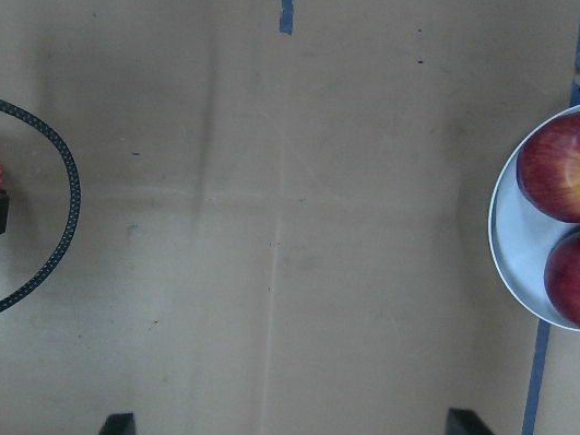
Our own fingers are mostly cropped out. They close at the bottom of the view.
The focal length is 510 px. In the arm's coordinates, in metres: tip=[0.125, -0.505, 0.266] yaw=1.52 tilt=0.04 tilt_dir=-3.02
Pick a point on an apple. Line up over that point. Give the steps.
Apple: at (557, 159)
Going straight down, the gripper lands at: (269, 290)
Gap right in the picture ≈ 0.197 m
Gap up in the picture ≈ 0.097 m
Picture right, in the arm's axes = (cos(yaw), sin(yaw)) = (cos(1.52), sin(1.52)) = (0.051, 0.999)
Picture up, in the arm's axes = (-sin(yaw), cos(yaw)) = (-0.999, 0.051)
Move = gap right · picture right + gap up · picture up = 0.197 · (0.051, 0.999) + 0.097 · (-0.999, 0.051) = (-0.087, 0.202) m
New position = tip + move = (0.125, -0.505) + (-0.087, 0.202) = (0.038, -0.303) m
Length of the move = √((-0.087)² + 0.202²) = 0.220 m
Already lined up (within 0.02 m)? 0.220 ≥ 0.02, so no
